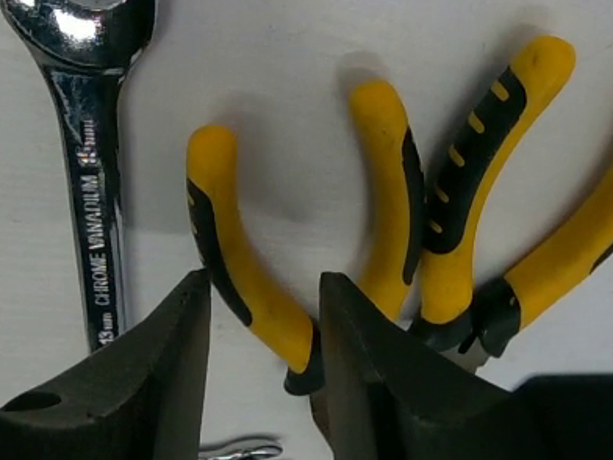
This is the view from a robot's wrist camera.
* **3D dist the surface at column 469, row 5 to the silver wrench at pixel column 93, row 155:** 3.5 inches
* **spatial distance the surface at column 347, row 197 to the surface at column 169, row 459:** 3.2 inches
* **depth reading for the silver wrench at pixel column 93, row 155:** 5.4 inches
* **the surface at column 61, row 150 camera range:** 5.4 inches
